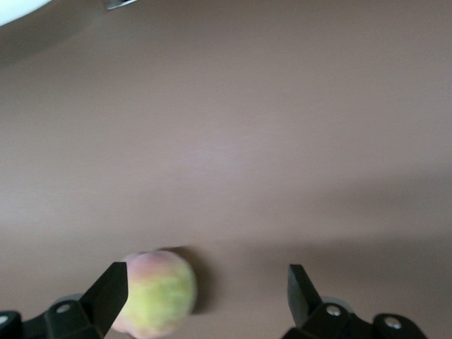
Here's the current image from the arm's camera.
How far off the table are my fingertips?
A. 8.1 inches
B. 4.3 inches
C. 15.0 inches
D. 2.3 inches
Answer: B.
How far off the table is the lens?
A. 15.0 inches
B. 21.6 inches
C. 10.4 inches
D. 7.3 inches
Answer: C.
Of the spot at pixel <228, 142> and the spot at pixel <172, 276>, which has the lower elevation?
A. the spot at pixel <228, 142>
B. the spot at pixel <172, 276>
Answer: A.
